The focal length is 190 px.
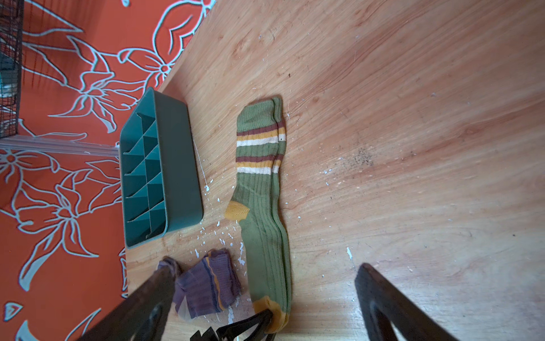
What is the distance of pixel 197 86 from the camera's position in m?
0.461

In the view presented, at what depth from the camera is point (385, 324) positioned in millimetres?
79

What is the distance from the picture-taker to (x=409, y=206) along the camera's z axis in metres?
0.196

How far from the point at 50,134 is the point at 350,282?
101.6 cm

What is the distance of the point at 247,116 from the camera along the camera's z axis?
331 millimetres

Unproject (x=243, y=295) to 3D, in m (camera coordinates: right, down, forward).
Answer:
(-0.039, 0.213, 0.333)

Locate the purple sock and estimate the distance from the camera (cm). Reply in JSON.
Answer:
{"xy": [206, 286], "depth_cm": 38.1}

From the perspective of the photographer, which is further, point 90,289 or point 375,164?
point 90,289

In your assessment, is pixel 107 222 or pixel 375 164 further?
pixel 107 222

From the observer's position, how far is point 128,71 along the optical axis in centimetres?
55.9

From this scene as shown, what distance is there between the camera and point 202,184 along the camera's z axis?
1.403 feet

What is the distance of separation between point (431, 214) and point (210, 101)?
0.412 m

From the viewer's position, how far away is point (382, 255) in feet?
0.683

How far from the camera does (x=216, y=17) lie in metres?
0.428

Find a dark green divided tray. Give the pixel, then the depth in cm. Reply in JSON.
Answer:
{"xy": [176, 165], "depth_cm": 39.9}

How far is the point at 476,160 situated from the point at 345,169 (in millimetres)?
112

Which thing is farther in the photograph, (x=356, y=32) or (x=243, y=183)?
(x=243, y=183)

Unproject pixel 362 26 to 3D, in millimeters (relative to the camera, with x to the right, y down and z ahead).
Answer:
(119, -159, 234)

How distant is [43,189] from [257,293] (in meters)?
0.847
